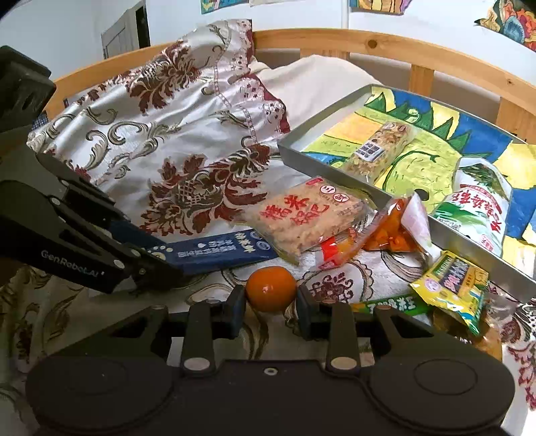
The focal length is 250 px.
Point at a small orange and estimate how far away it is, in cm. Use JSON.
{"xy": [270, 288], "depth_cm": 13.7}
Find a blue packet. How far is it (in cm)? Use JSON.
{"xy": [237, 249], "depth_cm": 20.7}
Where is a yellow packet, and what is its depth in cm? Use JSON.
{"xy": [455, 285], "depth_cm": 13.5}
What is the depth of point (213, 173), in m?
0.295
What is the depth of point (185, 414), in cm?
3.8
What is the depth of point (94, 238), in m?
0.114
